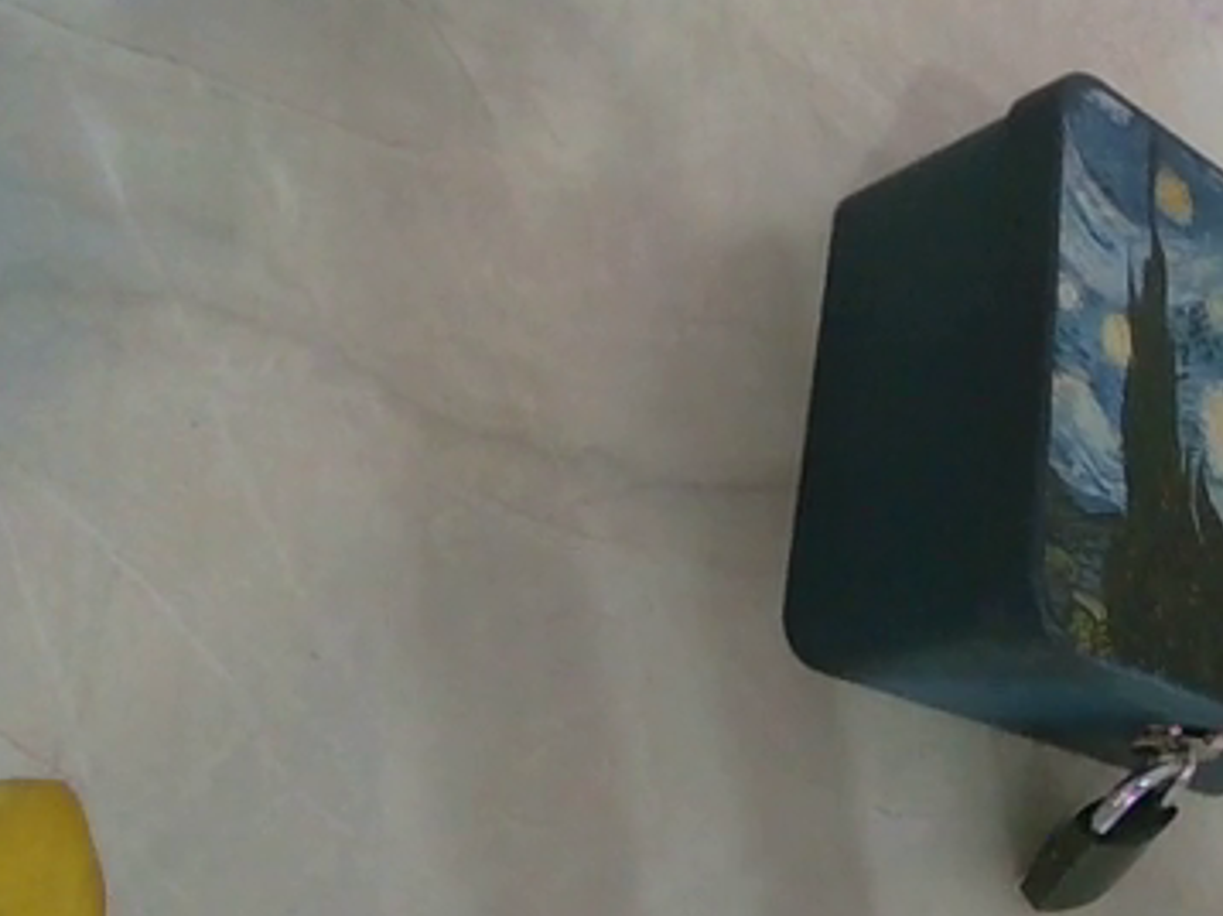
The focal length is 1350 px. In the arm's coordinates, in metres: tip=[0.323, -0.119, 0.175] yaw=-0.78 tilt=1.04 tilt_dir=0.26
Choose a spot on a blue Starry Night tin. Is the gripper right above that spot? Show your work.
Blue Starry Night tin: at (1183, 411)
Going straight down, the gripper lands at: (89, 876)
Offset right in the image ≈ 0.179 m
Offset up in the image ≈ 0.091 m
Image right, in the arm's axes = (cos(yaw), sin(yaw)) = (cos(-0.78), sin(-0.78)) = (0.711, -0.703)
Image up, in the arm's axes = (-sin(yaw), cos(yaw)) = (0.703, 0.711)
Move = offset right × image right + offset up × image up = 0.179 × (0.711, -0.703) + 0.091 × (0.703, 0.711) = (0.191, -0.061) m
Target = tip + move = (0.323, -0.119) + (0.191, -0.061) = (0.514, -0.180) m
Distance to move = √(0.191² + (-0.061)²) = 0.201 m
Lined up (within 0.02 m)? 0.201 ≥ 0.02, so no
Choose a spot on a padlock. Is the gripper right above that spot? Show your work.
Padlock: at (1108, 839)
Going straight down, the gripper lands at: (89, 876)
Offset right in the image ≈ 0.207 m
Offset up in the image ≈ 0.008 m
Image right, in the arm's axes = (cos(yaw), sin(yaw)) = (cos(-0.78), sin(-0.78)) = (0.711, -0.703)
Image up, in the arm's axes = (-sin(yaw), cos(yaw)) = (0.703, 0.711)
Move = offset right × image right + offset up × image up = 0.207 × (0.711, -0.703) + 0.008 × (0.703, 0.711) = (0.153, -0.140) m
Target = tip + move = (0.323, -0.119) + (0.153, -0.140) = (0.476, -0.259) m
Distance to move = √(0.153² + (-0.140)²) = 0.207 m
Lined up (within 0.02 m)? 0.207 ≥ 0.02, so no
